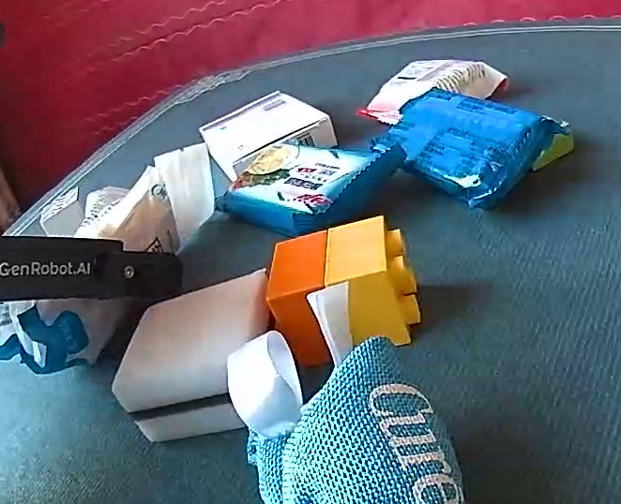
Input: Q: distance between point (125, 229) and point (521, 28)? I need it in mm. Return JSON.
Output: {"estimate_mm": 388}
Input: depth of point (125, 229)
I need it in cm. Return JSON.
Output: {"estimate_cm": 24.2}
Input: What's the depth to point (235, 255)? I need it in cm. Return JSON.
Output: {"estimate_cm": 27.6}
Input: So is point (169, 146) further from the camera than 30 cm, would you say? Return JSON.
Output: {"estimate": true}
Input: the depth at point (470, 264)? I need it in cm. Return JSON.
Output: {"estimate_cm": 20.7}
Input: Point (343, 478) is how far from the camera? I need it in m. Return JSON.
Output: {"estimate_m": 0.095}
